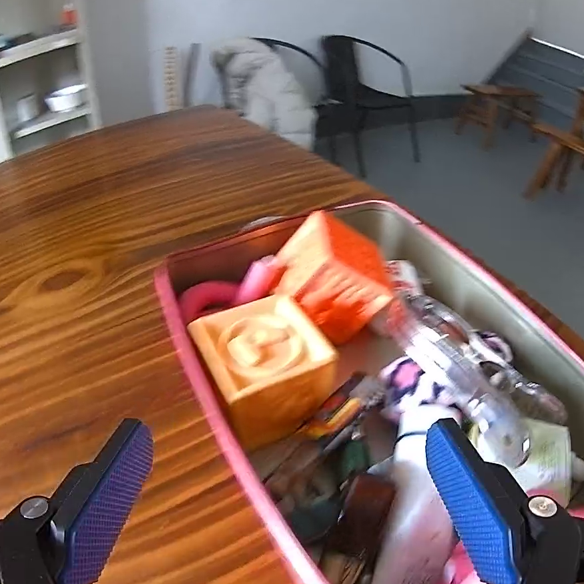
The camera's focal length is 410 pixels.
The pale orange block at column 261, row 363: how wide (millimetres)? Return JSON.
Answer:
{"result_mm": 57}
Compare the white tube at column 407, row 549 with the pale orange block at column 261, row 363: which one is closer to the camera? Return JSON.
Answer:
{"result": "white tube"}
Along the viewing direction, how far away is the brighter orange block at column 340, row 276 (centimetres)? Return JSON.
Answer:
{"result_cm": 22.5}
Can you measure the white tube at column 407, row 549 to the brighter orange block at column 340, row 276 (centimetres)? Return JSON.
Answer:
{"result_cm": 14.4}
